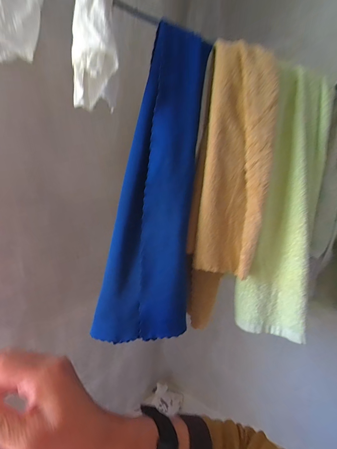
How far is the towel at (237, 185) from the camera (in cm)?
34.7
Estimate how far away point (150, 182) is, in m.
0.291
